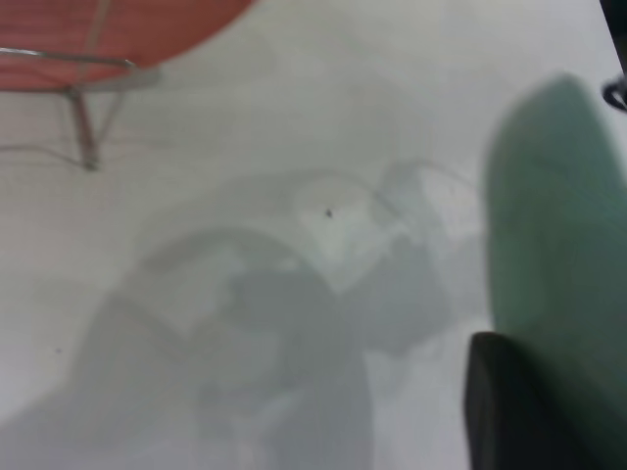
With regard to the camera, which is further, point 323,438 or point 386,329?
point 386,329

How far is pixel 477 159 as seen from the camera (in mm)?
499

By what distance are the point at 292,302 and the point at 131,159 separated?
0.397 ft

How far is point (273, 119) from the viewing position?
0.38 meters

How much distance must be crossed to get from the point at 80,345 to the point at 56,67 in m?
0.14

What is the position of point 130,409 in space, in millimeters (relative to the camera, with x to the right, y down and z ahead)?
(-90, 80, 287)

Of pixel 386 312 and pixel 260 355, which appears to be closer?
pixel 260 355

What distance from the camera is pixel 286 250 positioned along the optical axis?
36.3 cm

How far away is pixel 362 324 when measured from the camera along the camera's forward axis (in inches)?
15.08

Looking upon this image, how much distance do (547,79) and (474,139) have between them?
0.16 metres

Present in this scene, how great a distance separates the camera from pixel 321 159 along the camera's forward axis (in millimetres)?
398

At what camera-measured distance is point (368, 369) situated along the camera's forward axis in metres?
0.38

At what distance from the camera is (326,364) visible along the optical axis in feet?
1.18

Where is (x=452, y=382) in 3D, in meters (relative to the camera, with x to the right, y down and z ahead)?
(0.091, 0.097, 0.416)

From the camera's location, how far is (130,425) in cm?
28.6

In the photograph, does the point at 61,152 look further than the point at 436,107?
No

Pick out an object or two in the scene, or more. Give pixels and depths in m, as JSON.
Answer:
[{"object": "plate rack", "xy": [78, 109], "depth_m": 0.309}]

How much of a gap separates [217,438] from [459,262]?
0.23 m
